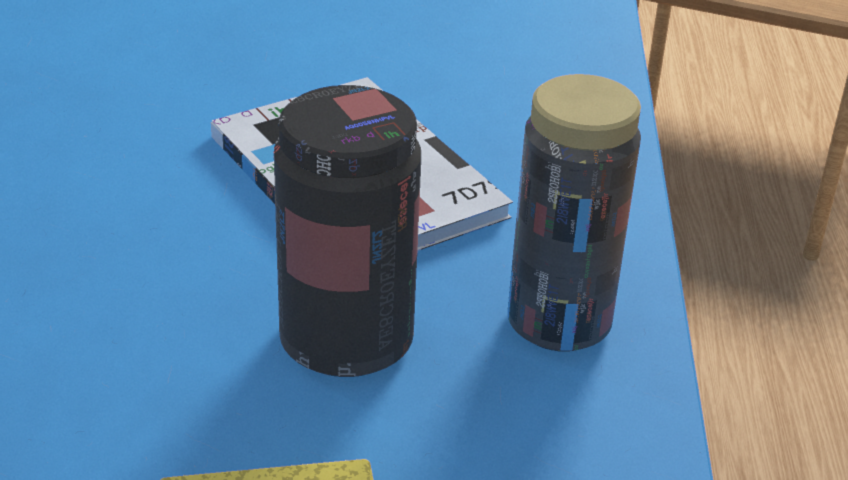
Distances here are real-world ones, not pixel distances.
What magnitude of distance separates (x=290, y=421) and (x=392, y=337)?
2.81 inches

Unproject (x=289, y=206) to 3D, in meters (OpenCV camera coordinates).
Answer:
(-0.068, -0.017, 0.698)

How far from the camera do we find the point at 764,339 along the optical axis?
223.7cm

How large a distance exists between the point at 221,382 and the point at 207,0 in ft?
1.522

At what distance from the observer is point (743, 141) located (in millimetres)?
2731

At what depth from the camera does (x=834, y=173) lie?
2.308 metres

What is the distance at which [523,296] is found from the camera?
767 millimetres

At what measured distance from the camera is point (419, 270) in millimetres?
838

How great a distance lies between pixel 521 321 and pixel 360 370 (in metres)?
0.098

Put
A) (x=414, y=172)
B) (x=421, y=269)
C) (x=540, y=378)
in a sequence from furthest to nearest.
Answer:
(x=421, y=269)
(x=540, y=378)
(x=414, y=172)

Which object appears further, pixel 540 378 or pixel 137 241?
pixel 137 241

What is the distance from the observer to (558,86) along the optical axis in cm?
72.2

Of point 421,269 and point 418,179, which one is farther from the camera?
point 421,269

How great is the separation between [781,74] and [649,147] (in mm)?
2109

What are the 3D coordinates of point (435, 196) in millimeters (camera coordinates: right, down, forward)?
(7, -28, 881)

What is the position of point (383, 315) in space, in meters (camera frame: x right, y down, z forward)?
(-0.022, 0.040, 0.732)

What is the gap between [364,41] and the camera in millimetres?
1073

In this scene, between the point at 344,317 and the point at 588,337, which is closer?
the point at 344,317

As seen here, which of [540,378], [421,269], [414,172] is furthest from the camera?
[421,269]

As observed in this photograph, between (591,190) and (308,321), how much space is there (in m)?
0.165

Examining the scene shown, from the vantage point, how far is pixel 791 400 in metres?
2.120

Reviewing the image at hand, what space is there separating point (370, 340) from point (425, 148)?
0.733 feet

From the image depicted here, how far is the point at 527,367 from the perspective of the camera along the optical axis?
77.0 cm
